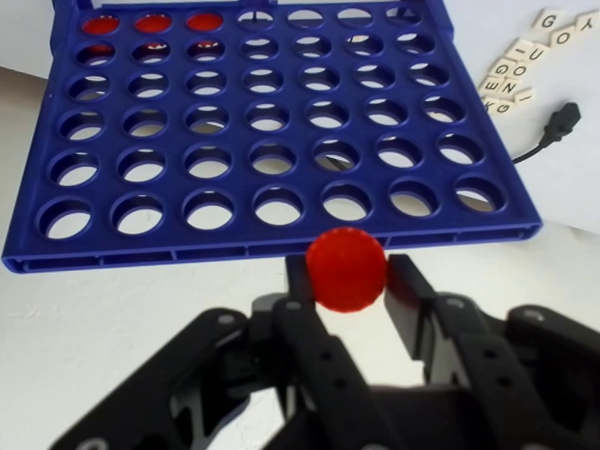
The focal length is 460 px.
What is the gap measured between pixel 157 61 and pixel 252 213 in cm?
13.0

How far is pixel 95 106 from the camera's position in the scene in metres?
0.255

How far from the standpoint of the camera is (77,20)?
0.981 feet

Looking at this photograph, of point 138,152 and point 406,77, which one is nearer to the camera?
point 138,152

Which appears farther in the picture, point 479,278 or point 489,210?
point 479,278

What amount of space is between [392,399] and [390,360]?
43.4 centimetres

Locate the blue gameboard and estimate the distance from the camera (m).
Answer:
(301,137), 0.256 m

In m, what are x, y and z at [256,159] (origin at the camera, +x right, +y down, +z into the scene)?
(-0.024, -0.036, 0.251)

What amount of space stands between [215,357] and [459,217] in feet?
0.551

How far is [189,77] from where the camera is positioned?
27.8 cm

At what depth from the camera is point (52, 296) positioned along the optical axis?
14.02 inches

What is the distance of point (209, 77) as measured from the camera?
0.937 feet

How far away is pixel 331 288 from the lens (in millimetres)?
172

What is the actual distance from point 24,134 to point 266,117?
11.10 inches

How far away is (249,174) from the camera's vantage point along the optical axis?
0.781ft

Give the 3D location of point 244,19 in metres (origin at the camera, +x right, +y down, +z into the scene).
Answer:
(-0.039, -0.144, 0.320)

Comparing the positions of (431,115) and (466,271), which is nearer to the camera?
(431,115)

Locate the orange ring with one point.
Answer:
(345,265)

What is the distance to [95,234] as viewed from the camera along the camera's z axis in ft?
0.682
